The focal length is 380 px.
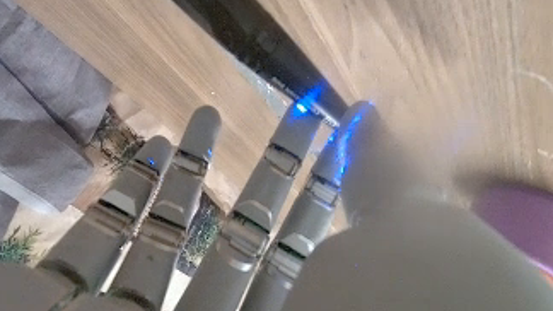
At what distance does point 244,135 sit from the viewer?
415 millimetres

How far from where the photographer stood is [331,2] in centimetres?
19.3

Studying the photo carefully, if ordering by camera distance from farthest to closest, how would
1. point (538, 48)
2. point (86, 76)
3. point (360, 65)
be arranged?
point (86, 76), point (360, 65), point (538, 48)

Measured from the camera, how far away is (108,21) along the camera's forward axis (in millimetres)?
319

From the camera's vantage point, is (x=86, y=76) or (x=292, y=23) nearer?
(x=292, y=23)

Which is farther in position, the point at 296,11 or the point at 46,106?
the point at 46,106

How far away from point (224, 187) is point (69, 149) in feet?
0.88

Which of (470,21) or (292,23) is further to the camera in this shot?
(292,23)

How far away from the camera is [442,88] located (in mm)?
211

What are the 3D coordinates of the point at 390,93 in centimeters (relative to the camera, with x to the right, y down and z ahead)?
(6.0, -3.0, 23.3)

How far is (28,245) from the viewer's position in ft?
1.28

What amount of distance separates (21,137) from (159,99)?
0.16 meters

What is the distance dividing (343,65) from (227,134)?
228 millimetres

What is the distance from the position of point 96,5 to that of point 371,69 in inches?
8.51

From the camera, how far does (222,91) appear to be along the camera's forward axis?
336 millimetres

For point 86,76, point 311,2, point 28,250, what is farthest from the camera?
point 86,76

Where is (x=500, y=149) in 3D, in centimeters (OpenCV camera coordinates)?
(12.0, 0.0, 23.3)

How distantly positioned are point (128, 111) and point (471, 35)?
40.8cm

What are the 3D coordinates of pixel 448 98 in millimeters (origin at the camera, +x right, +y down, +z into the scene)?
(84, -24, 215)

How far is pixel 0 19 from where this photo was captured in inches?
14.90

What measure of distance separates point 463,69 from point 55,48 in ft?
1.33

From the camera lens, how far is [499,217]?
0.25 m

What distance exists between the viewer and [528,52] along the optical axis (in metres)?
0.17
